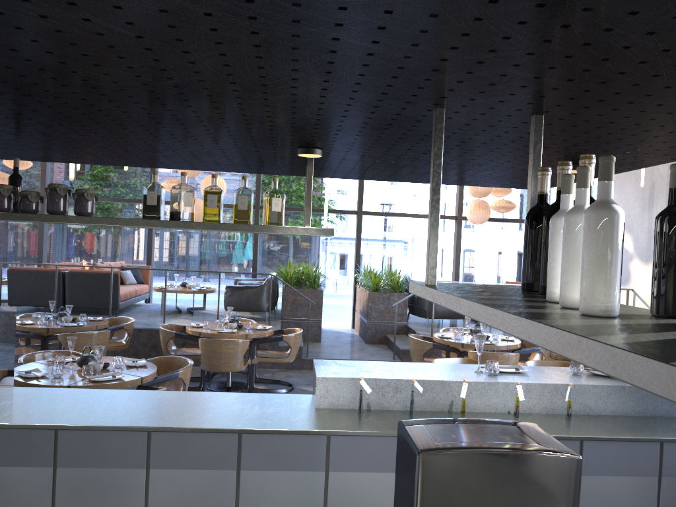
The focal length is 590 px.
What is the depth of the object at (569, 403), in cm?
335.4
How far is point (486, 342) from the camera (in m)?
7.062
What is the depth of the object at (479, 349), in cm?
368.4
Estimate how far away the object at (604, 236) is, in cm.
112.1
